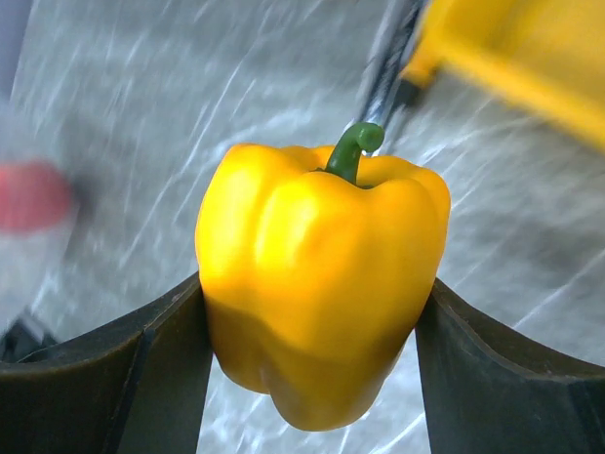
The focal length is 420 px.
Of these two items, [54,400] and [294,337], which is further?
[294,337]

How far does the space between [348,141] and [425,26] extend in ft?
0.424

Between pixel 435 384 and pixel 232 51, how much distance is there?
1.093 ft

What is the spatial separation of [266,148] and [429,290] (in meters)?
0.058

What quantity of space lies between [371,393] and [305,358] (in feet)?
0.098

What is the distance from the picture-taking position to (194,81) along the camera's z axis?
0.388 m

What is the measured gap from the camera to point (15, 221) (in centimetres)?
41.4

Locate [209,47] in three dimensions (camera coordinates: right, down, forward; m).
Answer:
(-0.082, -0.159, 0.379)

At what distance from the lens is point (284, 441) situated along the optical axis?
316 millimetres

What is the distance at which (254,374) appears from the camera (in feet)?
0.409

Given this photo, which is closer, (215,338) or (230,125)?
(215,338)

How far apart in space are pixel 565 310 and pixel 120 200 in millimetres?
399

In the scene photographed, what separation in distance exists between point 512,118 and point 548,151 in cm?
2.8

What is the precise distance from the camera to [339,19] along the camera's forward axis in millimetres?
307

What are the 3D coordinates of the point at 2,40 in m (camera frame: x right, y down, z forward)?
(-0.406, -0.253, 0.600)

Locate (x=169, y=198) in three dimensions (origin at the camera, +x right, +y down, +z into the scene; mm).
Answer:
(-122, -26, 399)

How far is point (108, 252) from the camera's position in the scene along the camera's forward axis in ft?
1.462

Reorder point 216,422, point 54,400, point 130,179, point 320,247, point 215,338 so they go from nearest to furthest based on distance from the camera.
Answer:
point 54,400 < point 320,247 < point 215,338 < point 216,422 < point 130,179

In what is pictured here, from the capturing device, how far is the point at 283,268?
102mm

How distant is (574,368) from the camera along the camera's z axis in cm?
6.3

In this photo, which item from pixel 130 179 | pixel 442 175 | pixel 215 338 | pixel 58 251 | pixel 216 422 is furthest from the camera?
pixel 58 251

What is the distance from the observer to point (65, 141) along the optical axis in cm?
50.1

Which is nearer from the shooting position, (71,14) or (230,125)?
(230,125)
